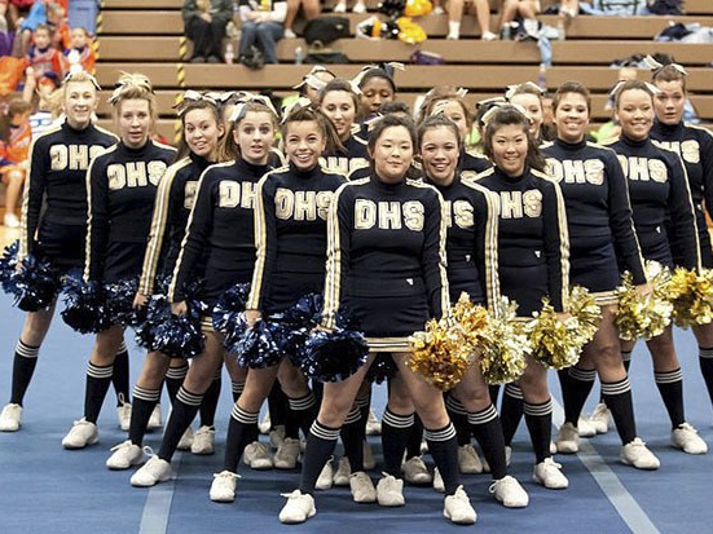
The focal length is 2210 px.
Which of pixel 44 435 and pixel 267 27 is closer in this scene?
pixel 44 435

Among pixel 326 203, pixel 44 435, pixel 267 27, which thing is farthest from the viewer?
pixel 267 27

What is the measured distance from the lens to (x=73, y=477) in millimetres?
9160

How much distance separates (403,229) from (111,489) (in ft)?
5.68

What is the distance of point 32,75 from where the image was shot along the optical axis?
71.3 feet

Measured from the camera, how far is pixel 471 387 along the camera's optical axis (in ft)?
27.7

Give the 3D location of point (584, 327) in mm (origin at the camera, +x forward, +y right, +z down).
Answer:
(8927, 919, 246)

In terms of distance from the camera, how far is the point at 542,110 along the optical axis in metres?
10.5

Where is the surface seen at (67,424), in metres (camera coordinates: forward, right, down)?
(10.52, -1.37, 0.75)

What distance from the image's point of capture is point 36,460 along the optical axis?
31.4ft

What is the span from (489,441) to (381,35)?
14.1m

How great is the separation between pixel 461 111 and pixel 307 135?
1.43 m

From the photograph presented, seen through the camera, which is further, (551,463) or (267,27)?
(267,27)

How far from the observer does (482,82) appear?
22.4 metres

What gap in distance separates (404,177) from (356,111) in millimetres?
1885

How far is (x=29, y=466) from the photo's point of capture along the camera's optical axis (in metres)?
9.44

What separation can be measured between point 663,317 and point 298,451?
1.67 meters

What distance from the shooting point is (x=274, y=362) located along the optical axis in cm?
836

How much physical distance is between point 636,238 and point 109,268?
228 centimetres

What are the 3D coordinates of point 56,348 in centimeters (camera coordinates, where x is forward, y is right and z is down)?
(1321, -179, 49)

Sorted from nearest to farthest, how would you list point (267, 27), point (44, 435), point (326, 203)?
1. point (326, 203)
2. point (44, 435)
3. point (267, 27)

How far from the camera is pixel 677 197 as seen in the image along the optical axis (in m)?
9.76

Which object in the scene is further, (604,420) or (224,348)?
(604,420)
